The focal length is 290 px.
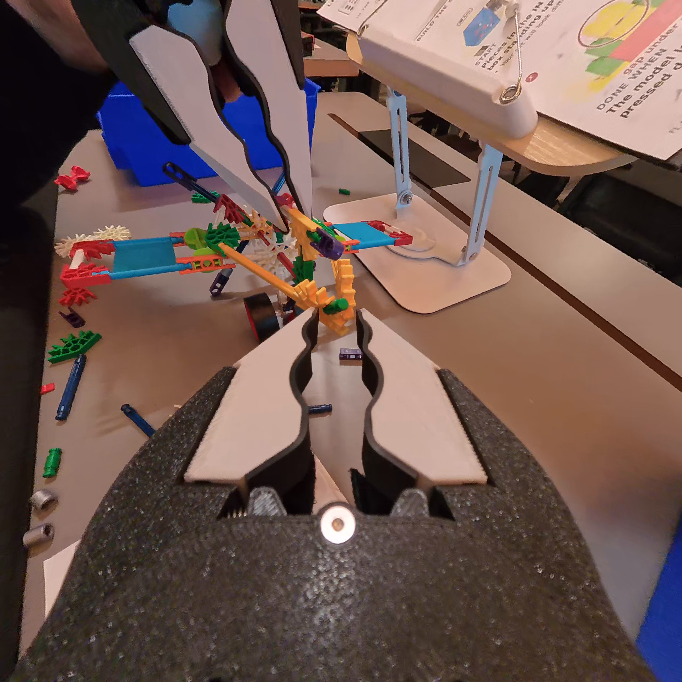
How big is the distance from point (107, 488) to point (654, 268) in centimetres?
151.3

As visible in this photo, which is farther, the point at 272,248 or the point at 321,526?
the point at 272,248

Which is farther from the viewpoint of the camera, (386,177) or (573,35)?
(386,177)

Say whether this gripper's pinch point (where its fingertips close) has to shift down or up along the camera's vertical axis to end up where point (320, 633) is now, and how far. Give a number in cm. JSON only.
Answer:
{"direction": "down", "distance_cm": 5.5}

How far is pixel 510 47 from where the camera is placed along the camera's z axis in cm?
19.9

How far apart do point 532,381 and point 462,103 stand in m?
0.233

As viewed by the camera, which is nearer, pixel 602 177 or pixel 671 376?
pixel 671 376

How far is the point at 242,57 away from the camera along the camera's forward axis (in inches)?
5.37

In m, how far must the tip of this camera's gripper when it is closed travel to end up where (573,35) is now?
0.226

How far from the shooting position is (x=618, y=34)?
16.2 centimetres

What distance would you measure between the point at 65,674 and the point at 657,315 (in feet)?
1.659

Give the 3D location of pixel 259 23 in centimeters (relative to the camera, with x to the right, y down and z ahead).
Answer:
(-3.8, -14.7, 13.3)

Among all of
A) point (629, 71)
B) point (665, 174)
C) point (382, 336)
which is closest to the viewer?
point (382, 336)

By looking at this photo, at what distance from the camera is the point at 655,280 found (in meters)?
0.376

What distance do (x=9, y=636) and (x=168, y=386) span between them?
14.1 centimetres

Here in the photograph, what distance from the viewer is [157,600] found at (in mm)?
42

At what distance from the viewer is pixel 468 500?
0.194 feet

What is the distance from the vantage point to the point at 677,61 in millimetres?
142

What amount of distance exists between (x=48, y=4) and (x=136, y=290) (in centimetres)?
19.3

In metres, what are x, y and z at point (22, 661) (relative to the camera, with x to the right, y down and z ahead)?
(-0.045, 0.046, 0.041)

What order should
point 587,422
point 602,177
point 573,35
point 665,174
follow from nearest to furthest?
point 573,35 < point 587,422 < point 665,174 < point 602,177

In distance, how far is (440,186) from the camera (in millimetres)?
487

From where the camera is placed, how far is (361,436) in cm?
21.8

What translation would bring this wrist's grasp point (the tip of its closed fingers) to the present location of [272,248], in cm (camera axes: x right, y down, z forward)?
(-5.5, -5.8, 7.5)

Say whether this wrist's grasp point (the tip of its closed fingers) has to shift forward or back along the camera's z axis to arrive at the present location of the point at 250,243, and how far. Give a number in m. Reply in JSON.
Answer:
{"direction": "forward", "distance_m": 0.086}

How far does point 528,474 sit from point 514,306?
0.309m

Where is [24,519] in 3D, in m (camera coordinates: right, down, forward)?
(-0.185, 0.104, 0.167)
